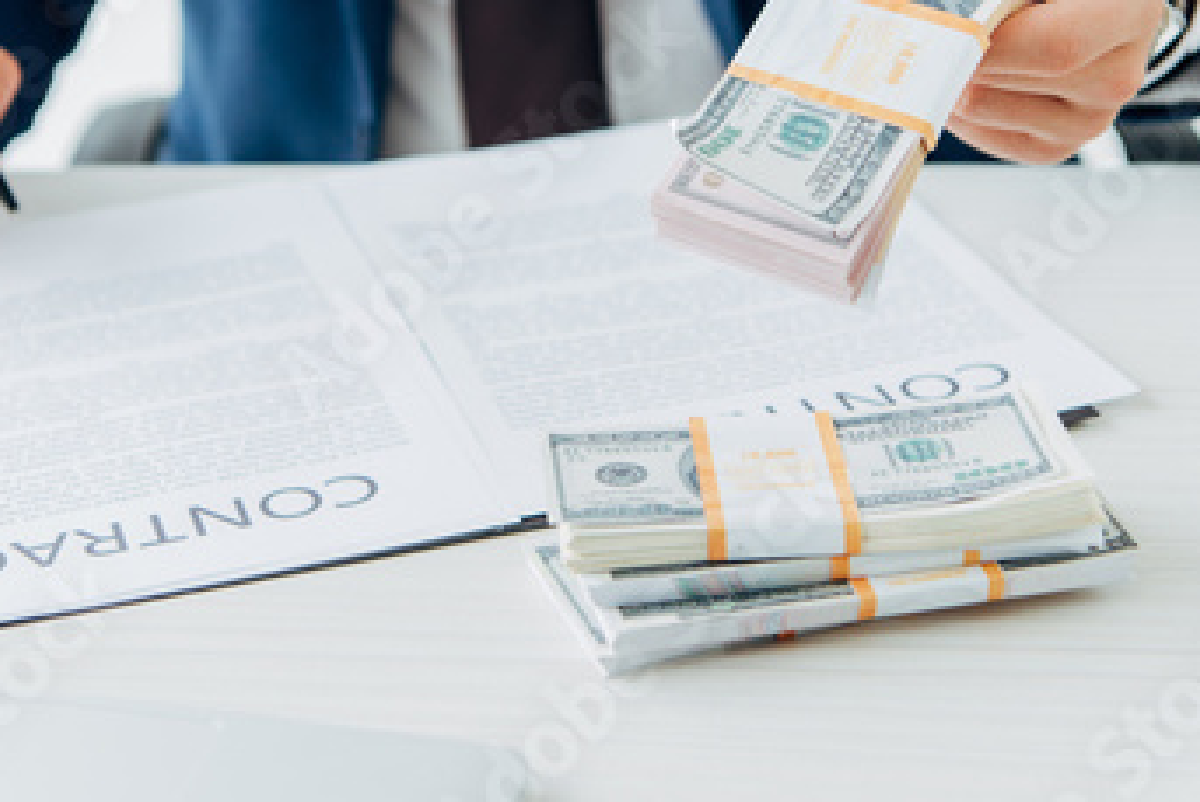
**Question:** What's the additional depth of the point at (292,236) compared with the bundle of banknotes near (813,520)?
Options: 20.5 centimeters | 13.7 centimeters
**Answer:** 20.5 centimeters

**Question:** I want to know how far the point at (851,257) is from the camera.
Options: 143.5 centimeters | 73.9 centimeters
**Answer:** 73.9 centimeters

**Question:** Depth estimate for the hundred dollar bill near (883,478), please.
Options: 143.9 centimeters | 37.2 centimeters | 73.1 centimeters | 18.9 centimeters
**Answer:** 73.1 centimeters

